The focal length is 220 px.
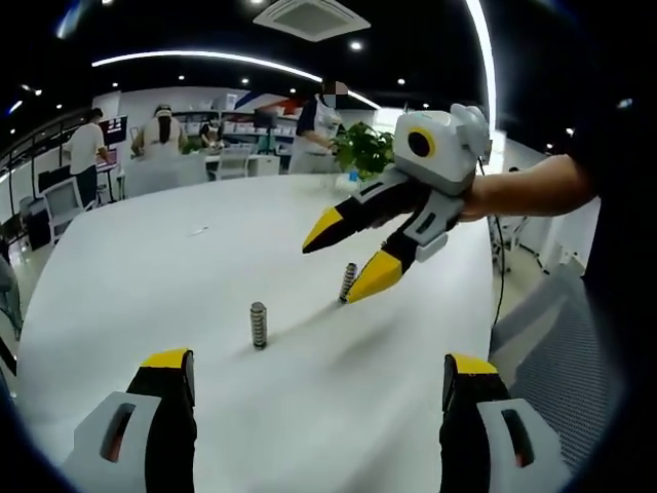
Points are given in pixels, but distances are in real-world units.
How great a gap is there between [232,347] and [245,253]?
0.695ft

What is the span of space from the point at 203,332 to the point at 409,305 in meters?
0.282

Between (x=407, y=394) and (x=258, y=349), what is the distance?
0.160 metres

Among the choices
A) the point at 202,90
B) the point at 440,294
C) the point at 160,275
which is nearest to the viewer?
the point at 160,275

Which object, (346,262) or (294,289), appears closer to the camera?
(294,289)

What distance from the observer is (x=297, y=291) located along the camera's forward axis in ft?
1.002

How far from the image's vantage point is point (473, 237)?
691mm

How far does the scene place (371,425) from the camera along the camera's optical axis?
0.471ft

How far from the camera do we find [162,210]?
0.548m

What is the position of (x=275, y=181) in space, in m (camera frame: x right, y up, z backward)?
(-0.257, 0.384, -1.069)

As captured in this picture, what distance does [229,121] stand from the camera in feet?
12.472

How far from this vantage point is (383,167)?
2.493 feet

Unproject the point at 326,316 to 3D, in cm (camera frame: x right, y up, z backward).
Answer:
(0.3, -7.8, -26.7)

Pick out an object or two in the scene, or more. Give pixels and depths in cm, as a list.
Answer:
- spring (259,324): 18.7 cm

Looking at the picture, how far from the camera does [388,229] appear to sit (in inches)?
23.61

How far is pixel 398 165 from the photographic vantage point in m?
0.202

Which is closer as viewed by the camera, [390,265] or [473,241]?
[390,265]

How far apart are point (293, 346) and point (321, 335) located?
0.122ft
